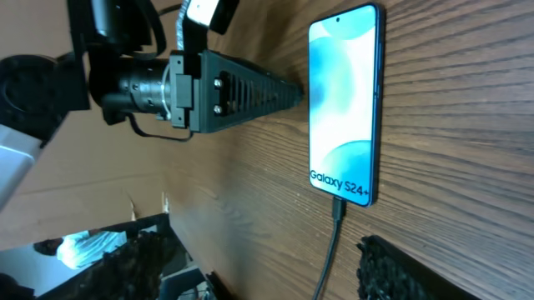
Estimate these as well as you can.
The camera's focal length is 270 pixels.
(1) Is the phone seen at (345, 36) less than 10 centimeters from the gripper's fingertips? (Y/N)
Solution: N.
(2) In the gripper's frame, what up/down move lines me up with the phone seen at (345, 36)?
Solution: Up 6.3 centimeters.
